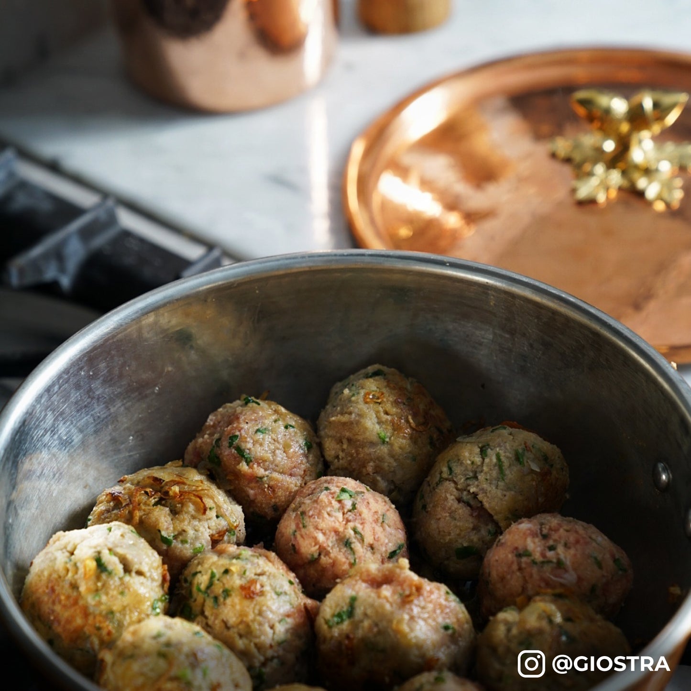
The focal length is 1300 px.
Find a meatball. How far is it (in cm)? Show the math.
Pixel: (172, 512)
Opposite edges: (99, 495), (243, 527)
Size in pixels = √((243 − 99)² + (527 − 495)²) = 148 px
Real size ≈ 4.6 cm
Depth = focal length × real size / size in pixels = 1300 × 4.6 / 148 = 40.4 cm
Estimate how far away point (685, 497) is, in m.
0.38
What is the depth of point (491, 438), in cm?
41.5
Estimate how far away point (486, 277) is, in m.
0.42
